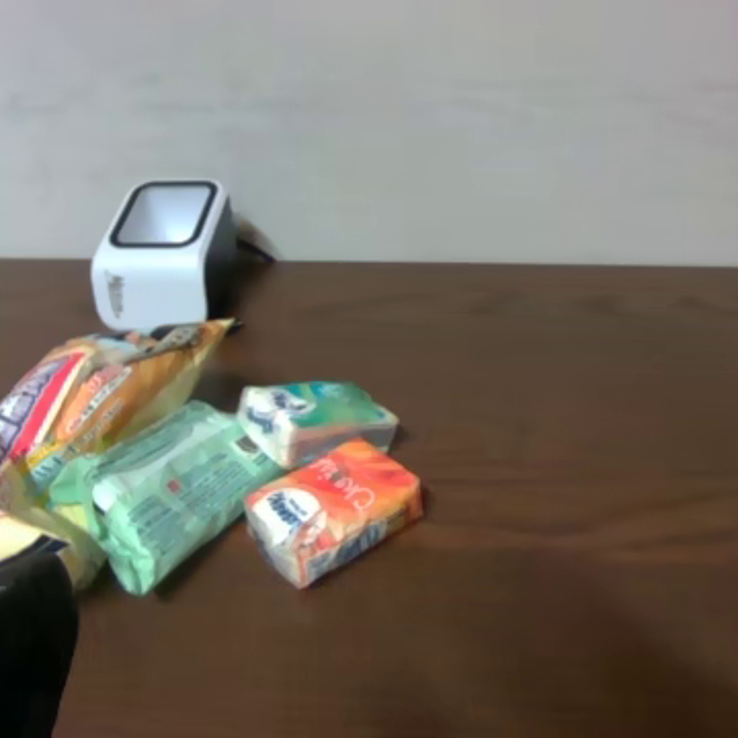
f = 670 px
Relative to my gripper, is the snack bag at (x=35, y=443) on the left or the right?
Answer:
Left, judging by the image.
So if I just push forward from here, do I pass within 5 cm of the orange pack at (x=337, y=509)? Return a boolean.
Answer:
False
How far to the side of the end effector does the green pack at (x=169, y=488) lie?
Answer:
10.7 cm left, roughly.
my fingertips and the teal pack at (x=316, y=417), less than 30 cm apart? Return a boolean.
Answer:
True
How deep is the green pack at (x=169, y=488) relative to the fingertips, in the gripper's pointing direction?
Answer:
18.3 cm more.
